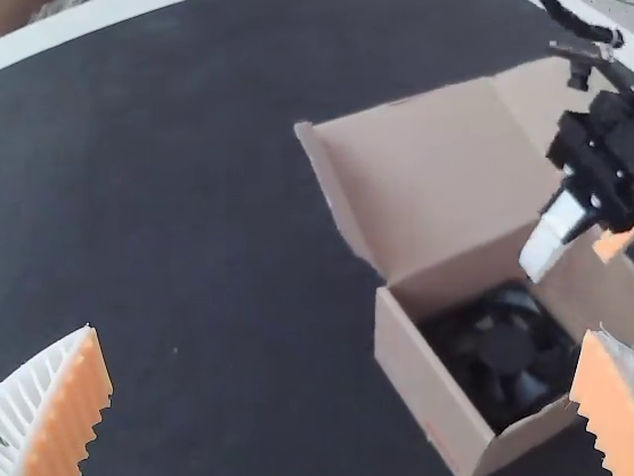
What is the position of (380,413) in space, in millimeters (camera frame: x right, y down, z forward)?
(44, 125, 433)

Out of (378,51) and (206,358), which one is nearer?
(206,358)

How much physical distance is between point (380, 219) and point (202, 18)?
0.567 meters

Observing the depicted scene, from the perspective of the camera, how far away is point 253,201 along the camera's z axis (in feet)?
1.916

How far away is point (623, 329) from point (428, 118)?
0.719 feet

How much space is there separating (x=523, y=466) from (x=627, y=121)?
254mm

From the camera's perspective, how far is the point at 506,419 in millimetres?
381

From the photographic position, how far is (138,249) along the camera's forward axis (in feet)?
1.798

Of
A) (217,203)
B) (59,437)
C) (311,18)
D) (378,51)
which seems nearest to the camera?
(59,437)

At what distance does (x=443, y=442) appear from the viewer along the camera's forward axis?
394 mm

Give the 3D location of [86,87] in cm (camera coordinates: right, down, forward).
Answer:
(-30.0, -19.4, 74.1)

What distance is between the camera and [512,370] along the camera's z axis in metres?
0.379

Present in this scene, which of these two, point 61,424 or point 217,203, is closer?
point 61,424

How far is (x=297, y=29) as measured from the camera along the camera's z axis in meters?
0.809

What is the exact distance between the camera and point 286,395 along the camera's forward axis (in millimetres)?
446

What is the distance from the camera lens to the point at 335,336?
0.480 meters

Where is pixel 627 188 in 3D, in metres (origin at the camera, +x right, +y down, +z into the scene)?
(0.151, -0.024, 0.273)

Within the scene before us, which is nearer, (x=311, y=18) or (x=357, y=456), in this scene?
(x=357, y=456)

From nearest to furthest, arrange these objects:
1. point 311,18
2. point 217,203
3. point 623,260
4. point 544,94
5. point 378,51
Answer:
1. point 623,260
2. point 544,94
3. point 217,203
4. point 378,51
5. point 311,18

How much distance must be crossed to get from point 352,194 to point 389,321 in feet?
0.287

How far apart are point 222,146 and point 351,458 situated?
0.358 metres

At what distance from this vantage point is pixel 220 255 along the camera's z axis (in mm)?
541

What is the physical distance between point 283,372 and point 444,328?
0.409 feet
